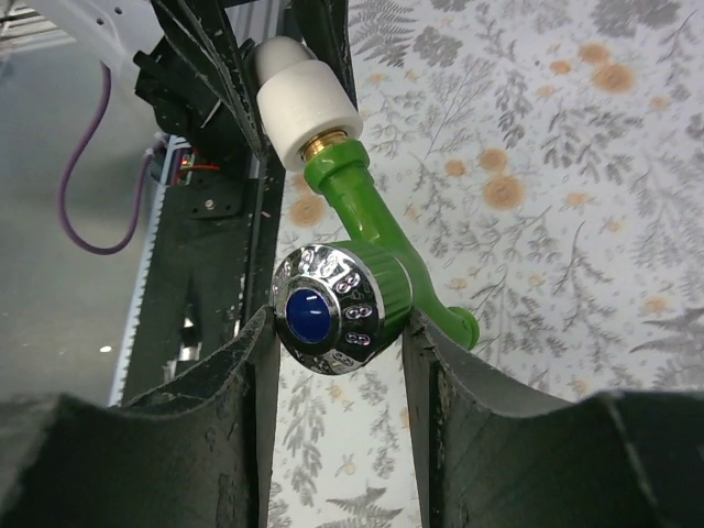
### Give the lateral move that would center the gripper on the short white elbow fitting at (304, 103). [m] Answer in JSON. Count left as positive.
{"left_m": 0.015}

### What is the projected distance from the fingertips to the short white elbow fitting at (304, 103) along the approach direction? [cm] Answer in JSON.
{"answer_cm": 7.3}

